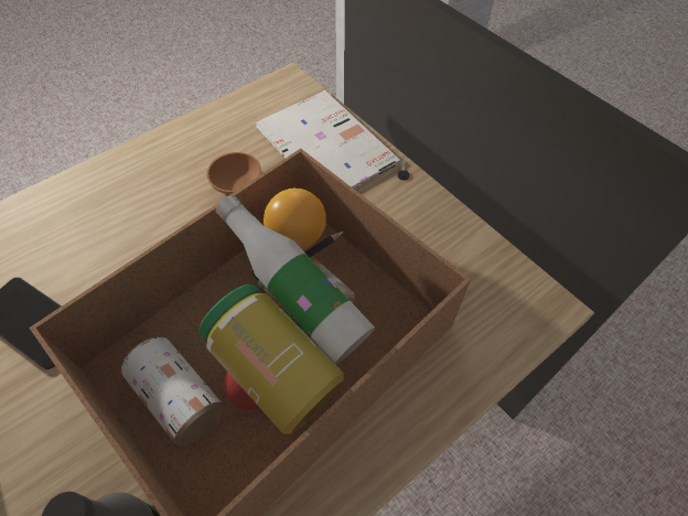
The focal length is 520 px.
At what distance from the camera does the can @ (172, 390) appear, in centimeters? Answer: From the viewpoint of this photo, the can @ (172, 390) is 58.0 cm away.
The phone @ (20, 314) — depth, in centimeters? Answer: The depth of the phone @ (20, 314) is 70.0 cm.
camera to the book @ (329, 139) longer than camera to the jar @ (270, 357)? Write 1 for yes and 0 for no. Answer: 1
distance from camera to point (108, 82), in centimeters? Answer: From the viewpoint of this photo, point (108, 82) is 218.2 cm away.
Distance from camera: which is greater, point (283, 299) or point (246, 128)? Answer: Between point (283, 299) and point (246, 128), the one lying at greater depth is point (246, 128).
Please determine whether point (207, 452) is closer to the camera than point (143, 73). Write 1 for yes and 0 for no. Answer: 1
